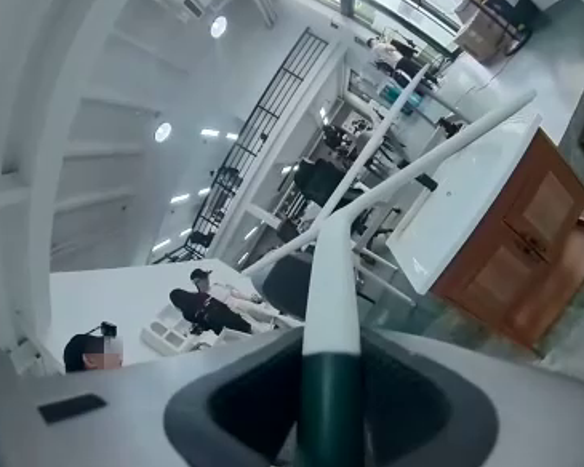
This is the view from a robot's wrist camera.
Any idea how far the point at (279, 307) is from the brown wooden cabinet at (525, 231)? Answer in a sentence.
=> Taking depth into account, the point at (279, 307) and the brown wooden cabinet at (525, 231) are 4.7ft apart.
